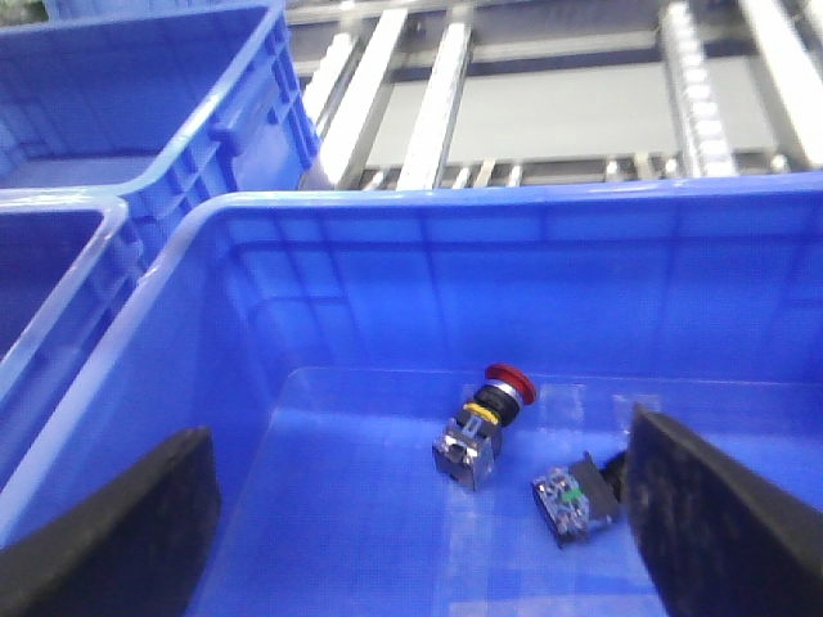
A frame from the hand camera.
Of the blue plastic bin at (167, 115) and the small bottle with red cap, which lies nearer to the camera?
The small bottle with red cap, it seems.
